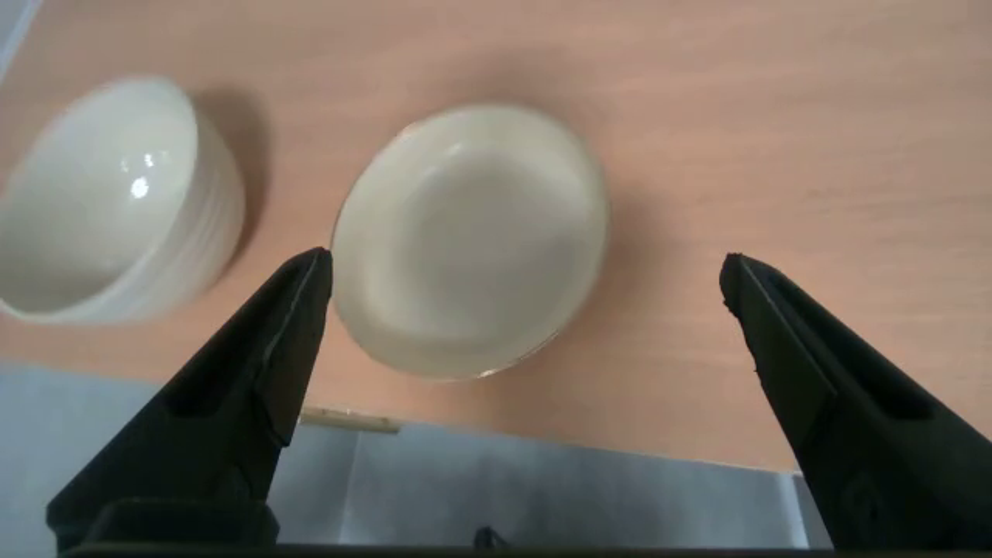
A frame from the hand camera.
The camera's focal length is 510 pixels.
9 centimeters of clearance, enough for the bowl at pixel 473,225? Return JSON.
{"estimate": false}
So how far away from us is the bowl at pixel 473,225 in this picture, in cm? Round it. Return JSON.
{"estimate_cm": 28}
